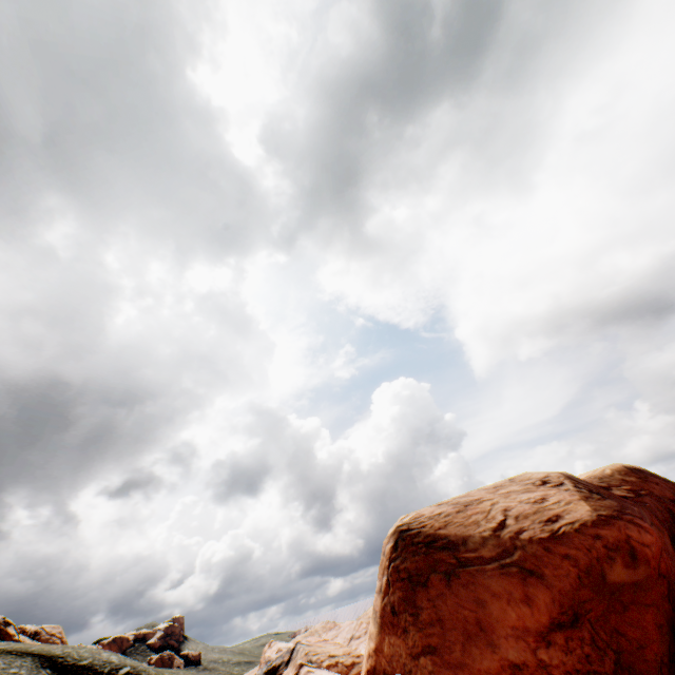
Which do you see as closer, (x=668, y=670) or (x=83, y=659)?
(x=668, y=670)

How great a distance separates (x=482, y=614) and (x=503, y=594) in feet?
2.87

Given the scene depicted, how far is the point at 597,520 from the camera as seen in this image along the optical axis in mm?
11398

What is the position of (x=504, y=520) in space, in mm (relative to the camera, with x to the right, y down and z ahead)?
(6311, 6909, 12742)

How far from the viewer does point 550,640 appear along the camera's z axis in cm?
978

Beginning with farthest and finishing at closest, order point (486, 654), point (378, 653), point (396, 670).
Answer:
point (378, 653) > point (396, 670) > point (486, 654)

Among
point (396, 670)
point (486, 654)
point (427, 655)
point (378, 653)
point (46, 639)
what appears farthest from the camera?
point (46, 639)

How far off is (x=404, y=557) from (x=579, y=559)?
560 cm

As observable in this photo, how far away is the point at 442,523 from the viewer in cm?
1333

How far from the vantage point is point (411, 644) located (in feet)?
36.5

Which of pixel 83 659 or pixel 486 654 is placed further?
pixel 83 659

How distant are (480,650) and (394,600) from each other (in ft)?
10.4

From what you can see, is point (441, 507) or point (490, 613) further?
point (441, 507)

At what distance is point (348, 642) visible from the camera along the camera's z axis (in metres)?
24.5

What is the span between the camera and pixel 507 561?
36.2 feet

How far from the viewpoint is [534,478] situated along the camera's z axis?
1661cm

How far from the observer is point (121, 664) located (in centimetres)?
3919

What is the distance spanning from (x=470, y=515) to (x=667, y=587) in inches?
243

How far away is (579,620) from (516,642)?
2273mm

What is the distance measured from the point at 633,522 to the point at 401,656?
917 cm

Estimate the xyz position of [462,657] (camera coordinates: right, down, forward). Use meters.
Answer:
(3.70, 9.48, 9.99)

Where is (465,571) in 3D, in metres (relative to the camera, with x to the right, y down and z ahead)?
(4.25, 7.75, 11.20)

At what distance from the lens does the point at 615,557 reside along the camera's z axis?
1060 cm
